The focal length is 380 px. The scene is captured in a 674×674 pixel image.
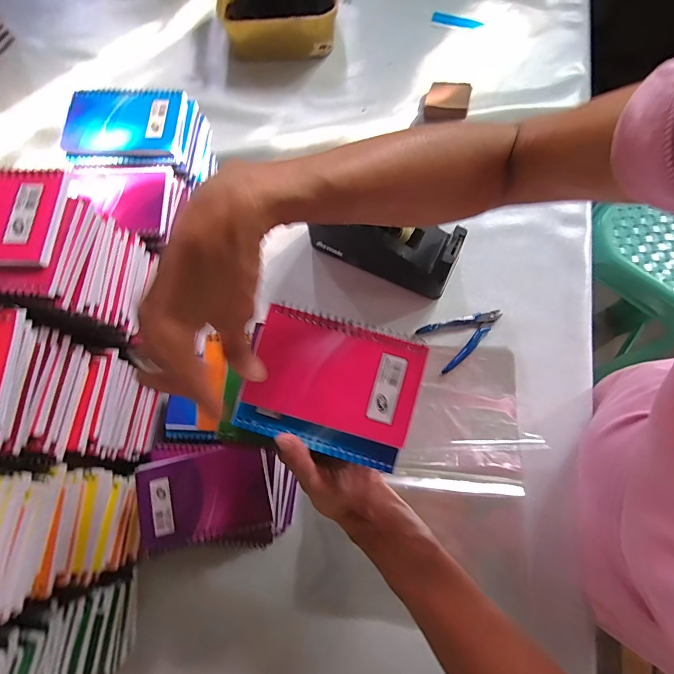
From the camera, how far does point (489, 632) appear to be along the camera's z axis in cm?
27.1

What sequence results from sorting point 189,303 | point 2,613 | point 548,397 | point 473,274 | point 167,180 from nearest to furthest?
point 189,303 → point 2,613 → point 167,180 → point 548,397 → point 473,274

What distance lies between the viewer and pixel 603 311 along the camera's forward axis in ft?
4.549

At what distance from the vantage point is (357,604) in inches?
17.41

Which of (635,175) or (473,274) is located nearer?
(635,175)

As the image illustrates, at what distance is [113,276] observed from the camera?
0.347m

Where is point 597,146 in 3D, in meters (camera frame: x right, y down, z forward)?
(0.164, -0.120, 0.237)

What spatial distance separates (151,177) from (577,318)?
0.566m

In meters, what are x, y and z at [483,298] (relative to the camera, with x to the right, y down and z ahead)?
(0.208, -0.055, 0.532)

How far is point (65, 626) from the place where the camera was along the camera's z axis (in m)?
0.337

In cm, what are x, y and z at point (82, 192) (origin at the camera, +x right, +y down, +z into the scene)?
(-28.2, -16.1, 41.7)

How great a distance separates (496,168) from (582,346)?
13.65 inches

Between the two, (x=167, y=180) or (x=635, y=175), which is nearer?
(x=635, y=175)

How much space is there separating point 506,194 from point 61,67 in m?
0.835

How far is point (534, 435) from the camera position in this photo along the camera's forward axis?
0.468 meters

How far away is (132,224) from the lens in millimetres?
405

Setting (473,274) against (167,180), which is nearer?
(167,180)

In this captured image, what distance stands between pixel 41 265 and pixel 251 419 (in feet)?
0.629

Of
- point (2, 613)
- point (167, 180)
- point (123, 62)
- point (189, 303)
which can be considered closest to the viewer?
point (189, 303)

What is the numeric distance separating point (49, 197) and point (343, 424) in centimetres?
29.0

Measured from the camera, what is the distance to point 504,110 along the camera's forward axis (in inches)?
24.34

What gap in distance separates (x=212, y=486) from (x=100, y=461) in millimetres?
108

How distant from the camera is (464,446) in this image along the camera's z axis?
47.0 centimetres
